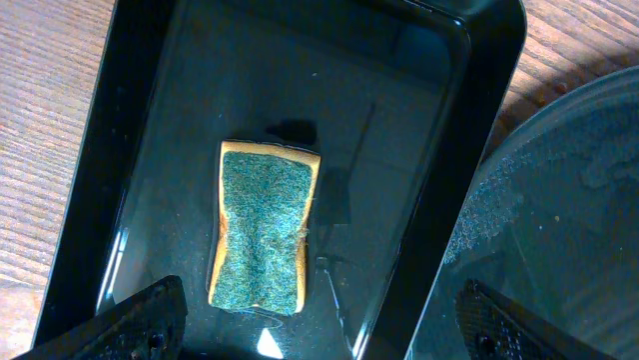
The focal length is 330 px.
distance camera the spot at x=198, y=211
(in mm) 196 mm
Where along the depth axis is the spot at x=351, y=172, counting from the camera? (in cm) 20.2 cm
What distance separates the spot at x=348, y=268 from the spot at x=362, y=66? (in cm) 12.7 cm
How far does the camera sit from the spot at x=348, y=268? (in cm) 21.1 cm
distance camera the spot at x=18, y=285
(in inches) 7.6 in
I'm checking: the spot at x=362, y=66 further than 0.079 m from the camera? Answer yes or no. Yes
